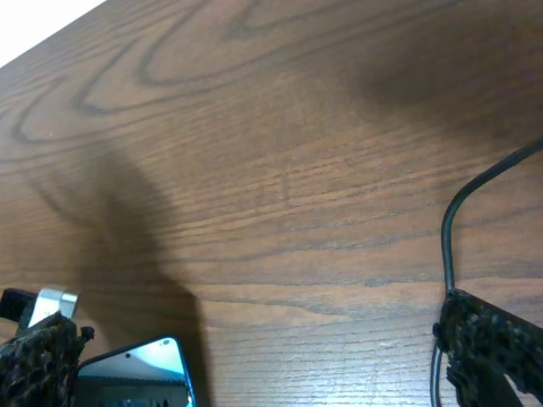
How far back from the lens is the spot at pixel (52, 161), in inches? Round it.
It's 15 inches away.
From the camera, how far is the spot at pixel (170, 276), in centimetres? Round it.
The camera is 32 centimetres from the spot at pixel (170, 276).
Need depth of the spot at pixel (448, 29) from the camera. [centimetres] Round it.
Somewhere near 25 centimetres.
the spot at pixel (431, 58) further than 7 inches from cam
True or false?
true
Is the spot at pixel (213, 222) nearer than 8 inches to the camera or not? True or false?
false
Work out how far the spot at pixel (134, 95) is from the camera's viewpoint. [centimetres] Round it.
It's roughly 35 centimetres from the lens.
